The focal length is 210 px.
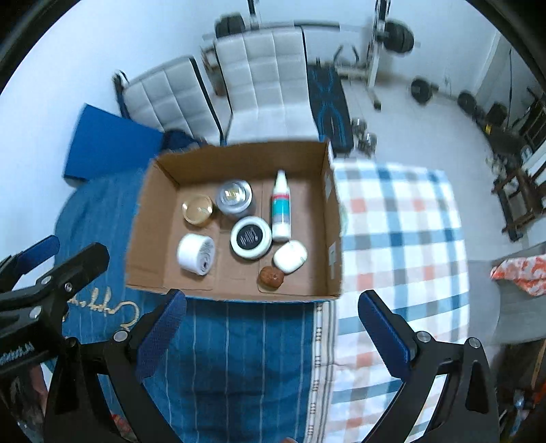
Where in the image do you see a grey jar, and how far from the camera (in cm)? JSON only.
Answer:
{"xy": [234, 196], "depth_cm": 35.3}

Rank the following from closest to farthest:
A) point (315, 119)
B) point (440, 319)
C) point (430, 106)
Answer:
1. point (440, 319)
2. point (315, 119)
3. point (430, 106)

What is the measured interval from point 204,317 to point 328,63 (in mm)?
2025

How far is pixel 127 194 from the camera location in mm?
442

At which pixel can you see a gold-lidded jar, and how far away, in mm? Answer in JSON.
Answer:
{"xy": [197, 209], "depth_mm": 381}

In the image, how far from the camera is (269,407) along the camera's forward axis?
0.27 m

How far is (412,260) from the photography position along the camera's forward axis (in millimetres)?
325

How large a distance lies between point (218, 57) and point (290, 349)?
1024 mm

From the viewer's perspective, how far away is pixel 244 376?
0.30 metres

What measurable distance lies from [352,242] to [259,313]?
202 mm

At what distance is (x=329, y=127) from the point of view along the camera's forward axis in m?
1.17

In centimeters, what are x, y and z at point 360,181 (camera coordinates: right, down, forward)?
(17.9, -9.9, 38.8)

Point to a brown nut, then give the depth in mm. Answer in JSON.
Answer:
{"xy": [271, 277], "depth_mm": 322}

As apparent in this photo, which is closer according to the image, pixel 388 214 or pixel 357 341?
pixel 357 341

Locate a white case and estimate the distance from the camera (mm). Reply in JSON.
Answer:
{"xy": [290, 256], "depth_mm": 332}

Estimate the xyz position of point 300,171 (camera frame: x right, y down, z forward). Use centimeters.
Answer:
(5.5, -11.3, 39.0)

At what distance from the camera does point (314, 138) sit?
0.31 meters

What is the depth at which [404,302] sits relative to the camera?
0.30 meters

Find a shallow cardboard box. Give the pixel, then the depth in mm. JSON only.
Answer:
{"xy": [150, 218], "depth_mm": 345}

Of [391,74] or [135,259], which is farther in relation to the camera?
[391,74]

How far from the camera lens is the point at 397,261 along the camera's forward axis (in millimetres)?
330

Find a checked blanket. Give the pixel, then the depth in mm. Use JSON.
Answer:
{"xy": [403, 222], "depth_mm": 351}

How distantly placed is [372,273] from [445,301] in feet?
0.60
